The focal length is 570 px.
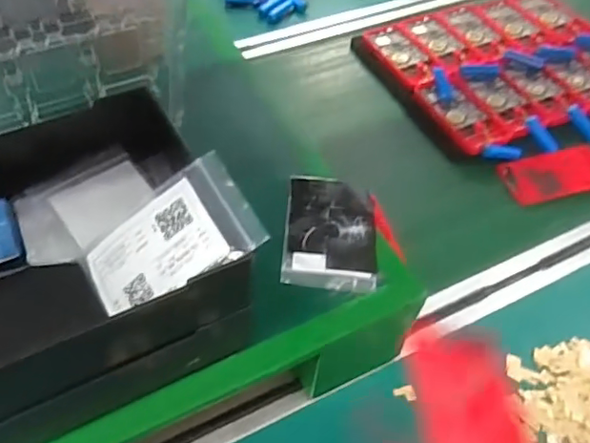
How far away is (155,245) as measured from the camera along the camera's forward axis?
32.5cm

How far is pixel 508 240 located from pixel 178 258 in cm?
40.0

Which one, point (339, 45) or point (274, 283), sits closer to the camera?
point (274, 283)

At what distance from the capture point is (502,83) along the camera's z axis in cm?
73.7

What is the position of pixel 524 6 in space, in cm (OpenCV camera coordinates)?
(33.6, -31.5, 84.8)

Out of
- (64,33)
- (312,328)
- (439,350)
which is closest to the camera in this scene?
(64,33)

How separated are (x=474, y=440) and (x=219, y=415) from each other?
0.219 m

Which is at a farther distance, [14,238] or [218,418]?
[218,418]

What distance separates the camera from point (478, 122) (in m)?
0.683

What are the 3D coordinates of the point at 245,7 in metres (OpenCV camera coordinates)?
(-0.073, -0.315, 0.846)

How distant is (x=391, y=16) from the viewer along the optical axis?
82.6cm

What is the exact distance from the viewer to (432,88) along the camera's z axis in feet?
2.370

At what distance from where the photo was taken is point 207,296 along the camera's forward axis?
18.24 inches

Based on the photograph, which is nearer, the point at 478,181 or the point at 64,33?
the point at 64,33

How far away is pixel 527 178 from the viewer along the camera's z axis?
648 millimetres

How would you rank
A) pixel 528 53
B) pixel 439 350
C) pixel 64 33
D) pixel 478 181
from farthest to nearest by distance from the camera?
pixel 528 53
pixel 478 181
pixel 439 350
pixel 64 33

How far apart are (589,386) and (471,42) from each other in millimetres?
477

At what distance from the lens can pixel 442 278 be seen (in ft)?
1.872

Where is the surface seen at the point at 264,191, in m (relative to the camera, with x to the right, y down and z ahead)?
(-0.025, -0.024, 0.468)

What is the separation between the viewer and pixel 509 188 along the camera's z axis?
0.645 m

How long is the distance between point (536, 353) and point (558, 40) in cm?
47.9

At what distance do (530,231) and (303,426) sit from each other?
1.038 ft

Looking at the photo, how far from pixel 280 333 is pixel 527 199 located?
0.366m
